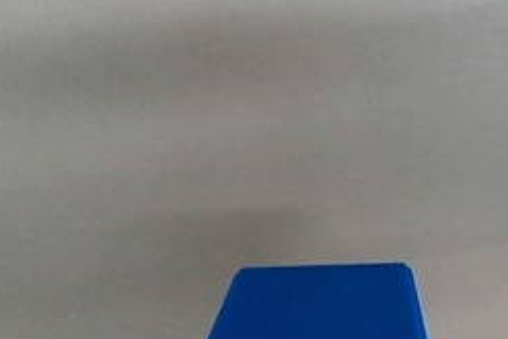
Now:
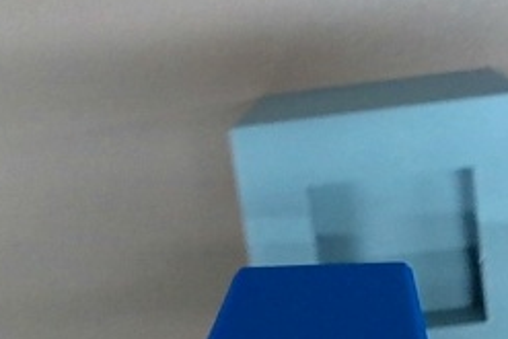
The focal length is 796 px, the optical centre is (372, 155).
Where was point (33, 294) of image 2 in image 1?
[372, 186]
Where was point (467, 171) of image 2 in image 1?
out of view
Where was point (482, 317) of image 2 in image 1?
out of view
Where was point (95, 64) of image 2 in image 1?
out of view
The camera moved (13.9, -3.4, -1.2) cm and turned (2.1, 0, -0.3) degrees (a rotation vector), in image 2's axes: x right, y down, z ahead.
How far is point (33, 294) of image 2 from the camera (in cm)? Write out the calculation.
Match in image 1: (372, 186)
Lens distortion: small
Without the rotation = (372, 186) rotated by (-2.1, 0, 0.3) degrees = (372, 215)
Parallax in x = 372 − 33 = 339 px
Pixels from centre = 372 − 372 = 0 px
Depth = (focal length × move right − pixels from centre × move ahead) ÷ parallax = (796 × 13.9 − 0 × (-1.2)) ÷ 339 = (11064.4 − 0) ÷ 339 = 11064.4 ÷ 339 = 32.6 cm
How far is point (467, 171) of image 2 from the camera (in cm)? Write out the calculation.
Match in image 1: out of view, so can't triangulate
Estimated depth ≈ 24.2 cm
